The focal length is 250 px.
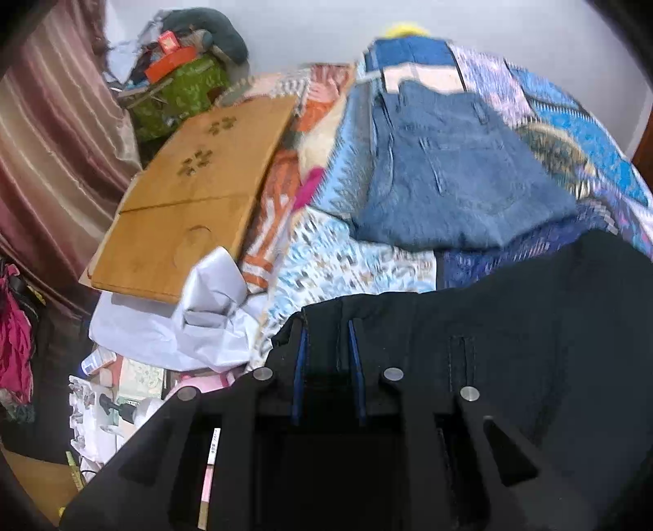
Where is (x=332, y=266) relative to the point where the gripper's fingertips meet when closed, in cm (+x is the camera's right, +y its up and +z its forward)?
(0.4, 3.3, 5.0)

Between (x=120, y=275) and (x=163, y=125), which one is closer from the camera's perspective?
(x=120, y=275)

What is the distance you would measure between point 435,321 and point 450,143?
10.35 inches

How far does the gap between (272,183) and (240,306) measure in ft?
0.679

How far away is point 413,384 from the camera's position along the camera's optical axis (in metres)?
0.071

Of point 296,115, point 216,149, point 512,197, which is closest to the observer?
point 512,197

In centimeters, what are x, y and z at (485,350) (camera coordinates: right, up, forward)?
(8.4, -4.6, 10.8)

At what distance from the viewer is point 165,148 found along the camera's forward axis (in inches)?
18.31

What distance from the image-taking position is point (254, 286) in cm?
30.8

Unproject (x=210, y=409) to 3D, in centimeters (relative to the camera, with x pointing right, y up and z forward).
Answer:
(-3.6, -4.4, 6.1)

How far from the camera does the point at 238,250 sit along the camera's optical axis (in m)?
0.294

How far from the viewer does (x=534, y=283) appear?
0.123 metres

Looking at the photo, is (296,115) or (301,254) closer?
(301,254)

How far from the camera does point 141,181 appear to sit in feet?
1.345

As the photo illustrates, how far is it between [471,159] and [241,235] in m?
0.304

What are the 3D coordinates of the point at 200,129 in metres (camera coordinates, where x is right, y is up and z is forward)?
(-0.300, 0.316, 0.474)

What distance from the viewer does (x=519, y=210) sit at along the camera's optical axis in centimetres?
19.1

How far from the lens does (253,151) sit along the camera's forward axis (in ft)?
1.256

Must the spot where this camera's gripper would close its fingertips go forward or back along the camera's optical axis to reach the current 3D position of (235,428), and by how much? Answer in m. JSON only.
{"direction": "back", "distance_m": 0.078}

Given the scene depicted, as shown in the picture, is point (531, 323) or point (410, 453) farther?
point (531, 323)

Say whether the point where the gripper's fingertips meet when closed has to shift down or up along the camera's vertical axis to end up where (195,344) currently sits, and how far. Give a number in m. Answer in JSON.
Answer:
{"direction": "down", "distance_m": 0.048}

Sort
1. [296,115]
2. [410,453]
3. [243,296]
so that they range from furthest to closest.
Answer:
[296,115], [243,296], [410,453]

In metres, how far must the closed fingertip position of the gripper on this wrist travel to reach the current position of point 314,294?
0.042

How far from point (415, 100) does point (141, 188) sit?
536 millimetres

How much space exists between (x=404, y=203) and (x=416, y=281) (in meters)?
0.079

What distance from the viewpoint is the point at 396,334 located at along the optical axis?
12.6 centimetres

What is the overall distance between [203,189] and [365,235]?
0.286m
